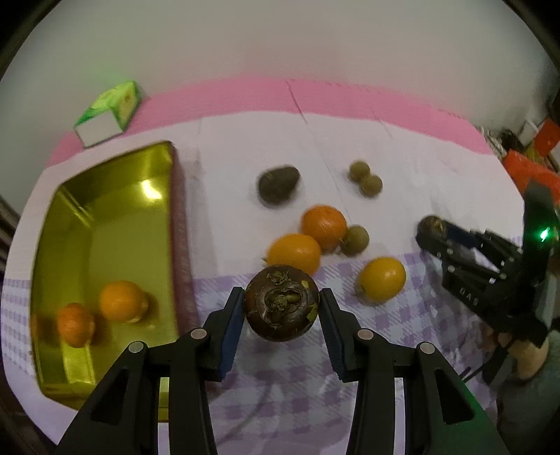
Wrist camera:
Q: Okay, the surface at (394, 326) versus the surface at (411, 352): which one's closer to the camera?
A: The nearer to the camera, of the surface at (394, 326) and the surface at (411, 352), is the surface at (411, 352).
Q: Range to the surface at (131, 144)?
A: The picture puts the surface at (131, 144) at a depth of 251 mm.
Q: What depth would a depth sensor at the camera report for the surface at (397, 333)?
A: Relative to the camera, the surface at (397, 333) sits at a depth of 155 mm.
